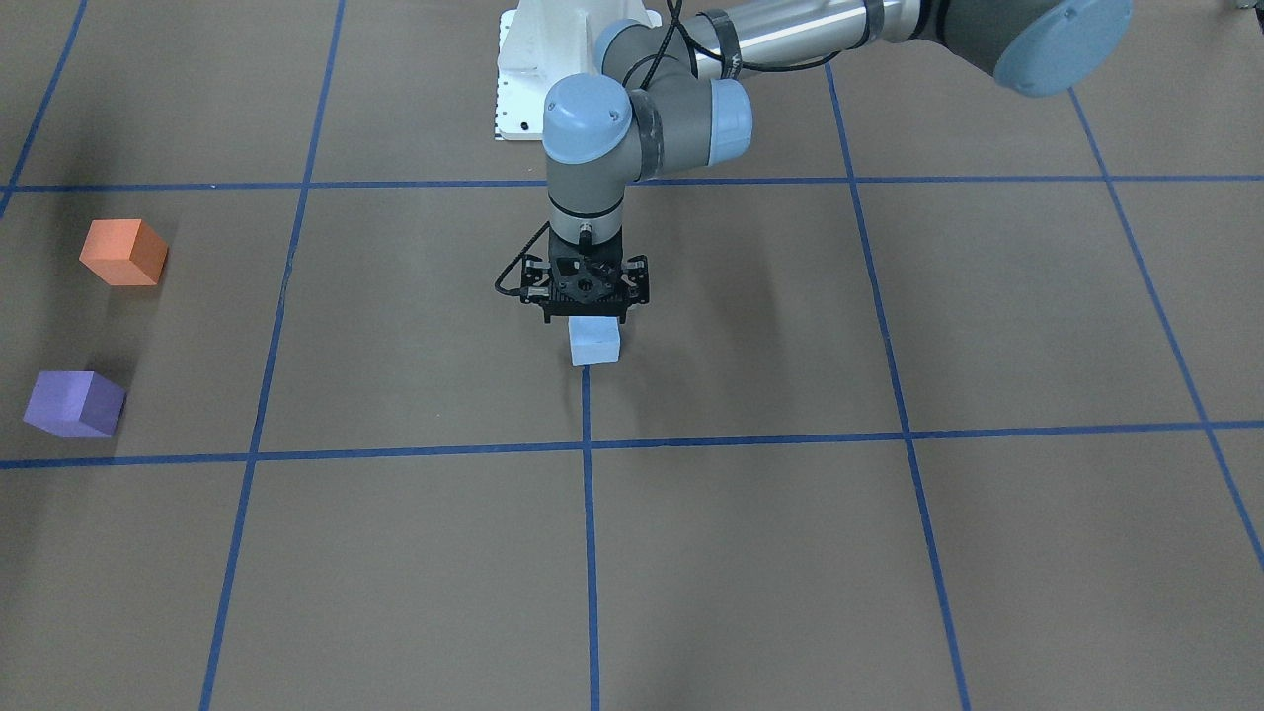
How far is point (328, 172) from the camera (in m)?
0.979
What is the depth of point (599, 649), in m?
0.739
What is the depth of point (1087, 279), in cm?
97.1
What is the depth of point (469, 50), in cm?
109.0
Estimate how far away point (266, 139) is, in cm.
100.5
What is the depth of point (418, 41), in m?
1.096
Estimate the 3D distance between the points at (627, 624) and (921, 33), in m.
0.743
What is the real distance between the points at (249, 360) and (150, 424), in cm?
12.9
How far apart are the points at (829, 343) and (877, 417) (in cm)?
11.5
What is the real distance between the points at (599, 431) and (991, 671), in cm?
51.2
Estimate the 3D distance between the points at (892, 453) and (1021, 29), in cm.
47.9
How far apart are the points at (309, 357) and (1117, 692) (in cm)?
101.7
